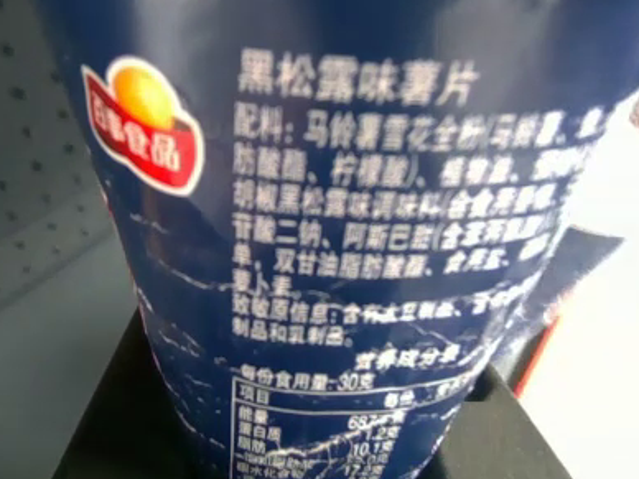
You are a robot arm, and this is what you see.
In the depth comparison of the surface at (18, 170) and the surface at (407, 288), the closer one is the surface at (407, 288).
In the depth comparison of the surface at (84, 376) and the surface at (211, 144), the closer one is the surface at (211, 144).
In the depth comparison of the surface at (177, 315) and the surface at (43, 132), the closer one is the surface at (177, 315).
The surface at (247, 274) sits 4 cm from the camera.
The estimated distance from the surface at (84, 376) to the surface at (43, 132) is 15 cm.
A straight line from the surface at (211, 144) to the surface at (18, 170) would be 31 cm long.
